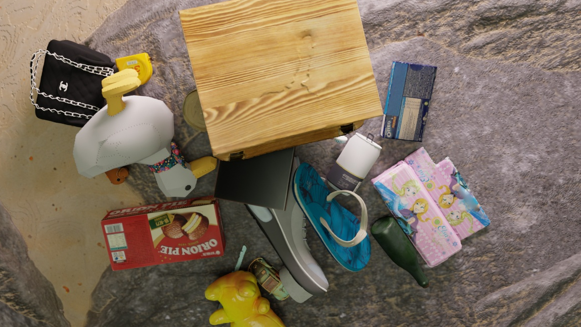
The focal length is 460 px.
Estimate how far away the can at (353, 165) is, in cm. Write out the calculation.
Edges: (372, 134), (335, 190)
Actual span parallel to the image plane: about 13.1 cm
Span in pixels = sqrt((372 - 335)^2 + (190 - 134)^2) = 67 px
Depth = focal length * actual span / span in pixels = 460 * 13.1 / 67 = 89.9 cm
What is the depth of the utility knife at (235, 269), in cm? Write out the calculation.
Edges: (246, 245), (219, 308)
Actual span parallel to the image plane: about 14.8 cm
Span in pixels = sqrt((246 - 219)^2 + (308 - 245)^2) = 69 px
Depth = focal length * actual span / span in pixels = 460 * 14.8 / 69 = 98.7 cm
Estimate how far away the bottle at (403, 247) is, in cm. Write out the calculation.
Edges: (377, 219), (428, 285)
Actual span parallel to the image plane: about 17.4 cm
Span in pixels = sqrt((428 - 377)^2 + (285 - 219)^2) = 83 px
Depth = focal length * actual span / span in pixels = 460 * 17.4 / 83 = 96.4 cm
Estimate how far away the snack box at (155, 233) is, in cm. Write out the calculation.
Edges: (105, 243), (222, 225)
Actual span parallel to the image plane: about 24.4 cm
Span in pixels = sqrt((222 - 105)^2 + (243 - 225)^2) = 118 px
Depth = focal length * actual span / span in pixels = 460 * 24.4 / 118 = 95.1 cm
